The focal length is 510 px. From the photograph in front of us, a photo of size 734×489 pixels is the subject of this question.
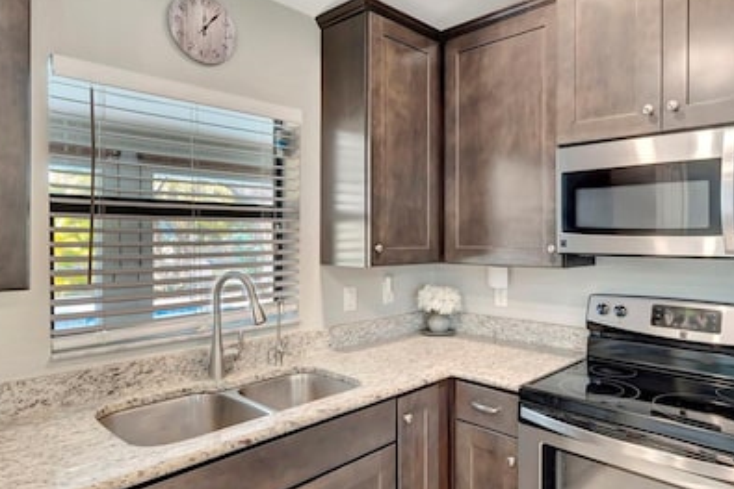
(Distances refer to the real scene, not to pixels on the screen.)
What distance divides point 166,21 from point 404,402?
5.40 feet

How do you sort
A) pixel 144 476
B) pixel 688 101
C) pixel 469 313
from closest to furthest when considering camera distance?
pixel 144 476
pixel 688 101
pixel 469 313

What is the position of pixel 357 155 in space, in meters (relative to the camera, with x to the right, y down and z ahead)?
(-0.03, -0.40, 2.23)

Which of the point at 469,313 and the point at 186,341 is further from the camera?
the point at 469,313

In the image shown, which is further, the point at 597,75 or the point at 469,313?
the point at 469,313

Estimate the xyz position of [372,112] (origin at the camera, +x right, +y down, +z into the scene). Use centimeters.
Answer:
(3, -58, 219)

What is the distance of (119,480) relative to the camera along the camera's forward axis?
126 centimetres

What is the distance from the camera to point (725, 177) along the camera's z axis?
1449 mm

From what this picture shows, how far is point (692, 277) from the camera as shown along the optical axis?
76.1 inches

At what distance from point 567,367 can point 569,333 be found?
1.10 ft

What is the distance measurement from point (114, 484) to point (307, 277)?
1224 millimetres

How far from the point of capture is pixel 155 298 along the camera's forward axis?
1.93 m

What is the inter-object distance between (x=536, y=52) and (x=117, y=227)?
1750 mm

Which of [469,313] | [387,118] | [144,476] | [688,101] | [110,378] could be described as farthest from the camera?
[469,313]

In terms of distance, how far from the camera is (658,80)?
1.59 m

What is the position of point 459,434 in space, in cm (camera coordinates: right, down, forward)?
(38, 74, 204)

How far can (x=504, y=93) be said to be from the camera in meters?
2.19

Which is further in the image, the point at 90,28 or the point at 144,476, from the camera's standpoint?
the point at 90,28

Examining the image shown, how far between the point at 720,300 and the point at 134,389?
7.12ft

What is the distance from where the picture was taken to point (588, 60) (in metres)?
1.76

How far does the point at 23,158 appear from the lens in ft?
4.45

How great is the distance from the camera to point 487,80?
2249mm

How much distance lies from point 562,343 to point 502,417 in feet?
2.13
